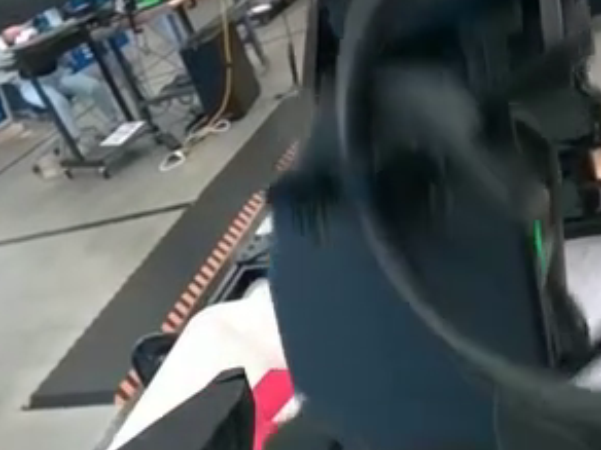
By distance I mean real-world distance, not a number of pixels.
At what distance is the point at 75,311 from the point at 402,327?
301.9 cm

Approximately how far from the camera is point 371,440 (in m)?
0.154

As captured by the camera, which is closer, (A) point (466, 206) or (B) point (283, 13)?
(A) point (466, 206)

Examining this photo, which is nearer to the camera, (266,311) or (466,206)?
(466,206)

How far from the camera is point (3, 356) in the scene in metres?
2.845

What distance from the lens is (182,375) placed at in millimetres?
547

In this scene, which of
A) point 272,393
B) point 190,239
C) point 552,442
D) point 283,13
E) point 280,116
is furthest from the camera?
point 283,13

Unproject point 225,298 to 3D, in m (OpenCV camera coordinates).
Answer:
(-0.085, 0.085, 0.756)

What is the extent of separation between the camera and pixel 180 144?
174.02 inches

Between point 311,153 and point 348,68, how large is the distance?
20 millimetres

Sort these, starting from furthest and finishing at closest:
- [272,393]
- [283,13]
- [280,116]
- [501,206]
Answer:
[283,13]
[280,116]
[272,393]
[501,206]

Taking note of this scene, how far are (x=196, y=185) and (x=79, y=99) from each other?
1840mm

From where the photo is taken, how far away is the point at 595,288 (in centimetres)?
55.7

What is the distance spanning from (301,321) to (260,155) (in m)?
3.626

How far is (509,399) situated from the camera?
9.7 centimetres

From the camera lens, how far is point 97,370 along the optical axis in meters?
2.447

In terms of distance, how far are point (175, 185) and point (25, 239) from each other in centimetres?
102.0

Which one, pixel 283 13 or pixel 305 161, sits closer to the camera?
pixel 305 161

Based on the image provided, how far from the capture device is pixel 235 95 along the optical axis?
4530 mm

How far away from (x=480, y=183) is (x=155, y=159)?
4425 millimetres

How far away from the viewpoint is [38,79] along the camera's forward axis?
4539 mm

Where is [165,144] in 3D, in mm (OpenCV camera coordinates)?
(-892, -525, 4518)

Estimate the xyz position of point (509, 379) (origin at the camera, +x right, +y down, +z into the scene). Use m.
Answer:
(0.032, 0.024, 0.101)
